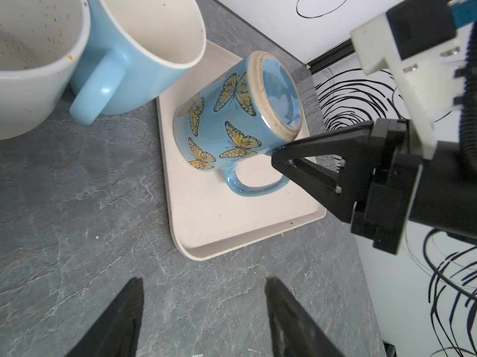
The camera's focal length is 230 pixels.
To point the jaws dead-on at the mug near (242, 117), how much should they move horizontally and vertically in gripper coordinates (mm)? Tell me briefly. Move 35 millimeters right and 28 millimeters up.
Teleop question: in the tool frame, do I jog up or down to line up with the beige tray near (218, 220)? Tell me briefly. It's down in the gripper's frame.
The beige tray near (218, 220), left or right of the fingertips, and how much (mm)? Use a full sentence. The horizontal offset in the image from the tool tip to the beige tray near (218, 220) is 17 millimeters right.
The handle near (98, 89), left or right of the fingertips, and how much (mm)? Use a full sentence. The horizontal offset in the image from the tool tip to the handle near (98, 89) is 54 millimeters left.
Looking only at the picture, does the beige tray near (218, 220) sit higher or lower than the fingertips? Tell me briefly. The beige tray near (218, 220) is higher in the picture.
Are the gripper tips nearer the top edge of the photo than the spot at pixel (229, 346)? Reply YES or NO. YES.
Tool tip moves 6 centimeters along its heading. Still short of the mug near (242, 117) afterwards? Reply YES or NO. YES
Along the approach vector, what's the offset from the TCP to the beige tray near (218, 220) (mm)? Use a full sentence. Projected onto the approach axis, the distance from the fingertips to the beige tray near (218, 220) comes to 149 millimeters.
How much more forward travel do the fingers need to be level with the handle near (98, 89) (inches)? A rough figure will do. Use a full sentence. For the fingertips to be even with the handle near (98, 89), the arm must advance 2 inches.
